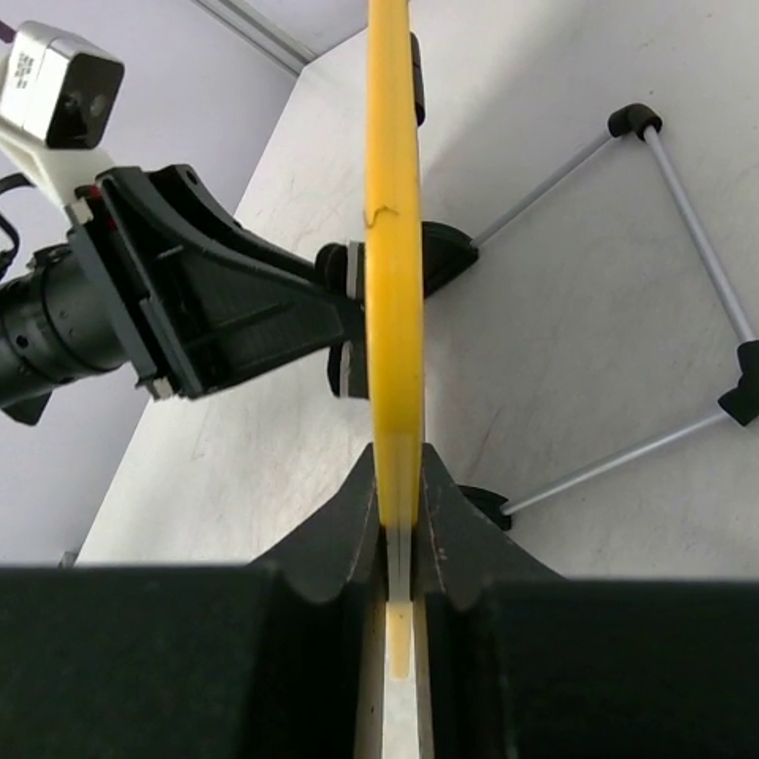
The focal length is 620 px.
| gripper tip distance to the yellow strip | 8.2cm |
